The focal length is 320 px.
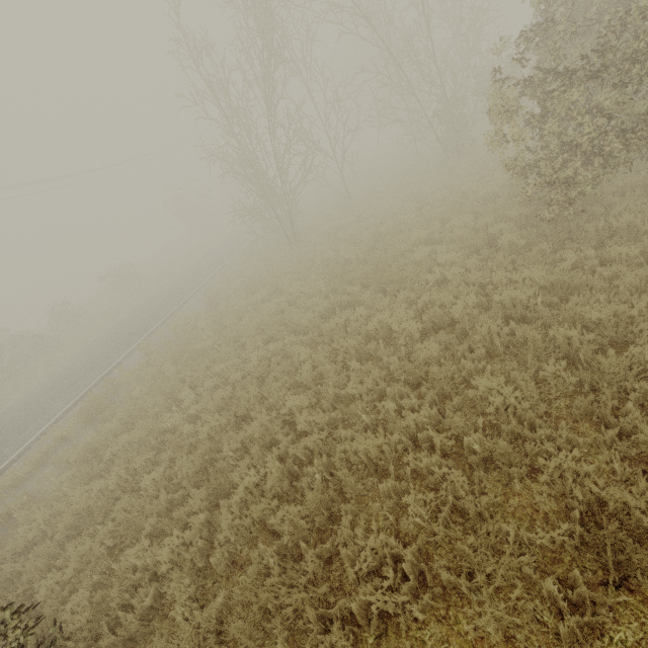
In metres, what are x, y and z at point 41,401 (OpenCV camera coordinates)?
(-12.30, 3.37, 14.09)

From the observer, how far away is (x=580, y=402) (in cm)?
422

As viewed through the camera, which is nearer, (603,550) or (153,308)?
(603,550)

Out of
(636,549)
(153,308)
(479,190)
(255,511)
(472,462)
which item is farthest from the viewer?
(153,308)

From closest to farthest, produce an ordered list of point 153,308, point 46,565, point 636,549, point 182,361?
point 636,549, point 46,565, point 182,361, point 153,308

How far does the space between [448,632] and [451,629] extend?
4 centimetres

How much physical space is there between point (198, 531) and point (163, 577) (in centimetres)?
81

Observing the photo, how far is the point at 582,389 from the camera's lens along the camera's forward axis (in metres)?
4.54

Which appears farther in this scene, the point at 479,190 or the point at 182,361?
the point at 479,190

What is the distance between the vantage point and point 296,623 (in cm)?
361

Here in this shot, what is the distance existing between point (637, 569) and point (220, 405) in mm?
7055

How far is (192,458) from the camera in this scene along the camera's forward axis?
629cm

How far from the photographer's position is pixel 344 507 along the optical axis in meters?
4.53

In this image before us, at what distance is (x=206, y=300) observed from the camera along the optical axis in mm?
17141

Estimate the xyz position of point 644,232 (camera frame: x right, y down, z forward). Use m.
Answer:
(6.37, -1.82, 6.45)

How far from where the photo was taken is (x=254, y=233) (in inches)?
683

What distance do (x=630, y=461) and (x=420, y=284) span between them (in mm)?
5676

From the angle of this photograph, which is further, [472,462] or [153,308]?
[153,308]

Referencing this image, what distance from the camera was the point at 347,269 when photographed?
11148 mm

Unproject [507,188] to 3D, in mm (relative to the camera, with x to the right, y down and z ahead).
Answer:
(6212, -4570, 10953)

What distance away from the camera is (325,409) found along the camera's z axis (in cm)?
632
